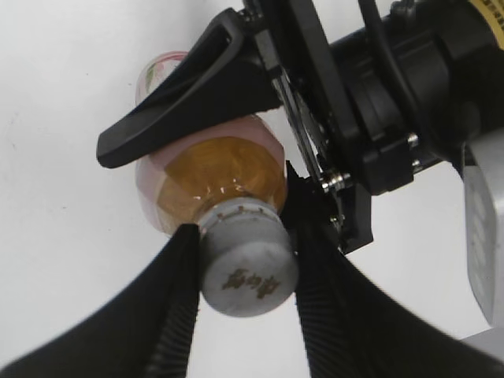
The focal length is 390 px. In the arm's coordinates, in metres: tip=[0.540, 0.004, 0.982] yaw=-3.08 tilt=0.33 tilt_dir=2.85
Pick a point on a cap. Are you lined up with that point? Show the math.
Cap: at (245, 272)
Spot straight below the gripper: (250, 255)
Gap right in the image ≈ -0.008 m
Gap up in the image ≈ 0.014 m (measured parallel to the ground, though from here the point appears below the landing spot)
Image right, in the arm's axes = (cos(yaw), sin(yaw)) = (cos(-3.08), sin(-3.08)) = (-0.998, -0.062)
Image up, in the arm's axes = (-sin(yaw), cos(yaw)) = (0.062, -0.998)
Move = gap right × image right + gap up × image up = -0.008 × (-0.998, -0.062) + 0.014 × (0.062, -0.998) = (0.009, -0.013) m
New position = tip + move = (0.540, 0.004) + (0.009, -0.013) = (0.549, -0.009) m
Length of the move = √(0.009² + (-0.013)²) = 0.016 m
Lined up (within 0.02 m)? 0.016 < 0.02, so yes
